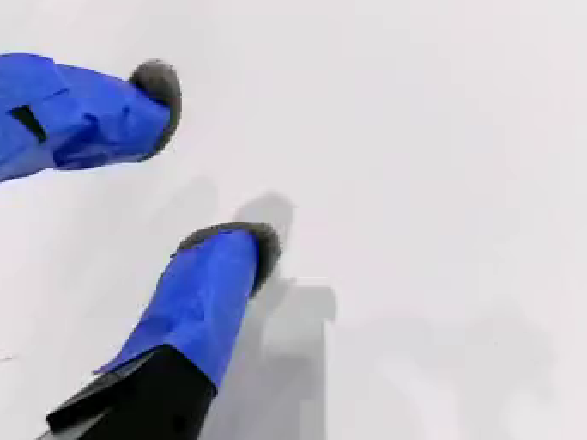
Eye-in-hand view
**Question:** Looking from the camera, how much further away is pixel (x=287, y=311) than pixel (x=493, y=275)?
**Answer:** 29 mm

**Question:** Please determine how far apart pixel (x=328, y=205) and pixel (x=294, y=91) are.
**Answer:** 33 mm

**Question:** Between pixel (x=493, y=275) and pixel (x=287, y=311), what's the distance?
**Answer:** 49 mm

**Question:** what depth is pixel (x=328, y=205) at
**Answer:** 171 mm

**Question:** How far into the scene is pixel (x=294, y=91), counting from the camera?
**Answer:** 187 mm

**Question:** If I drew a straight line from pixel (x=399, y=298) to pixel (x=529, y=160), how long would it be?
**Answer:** 37 mm

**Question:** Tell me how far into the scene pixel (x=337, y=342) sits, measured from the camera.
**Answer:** 161 mm

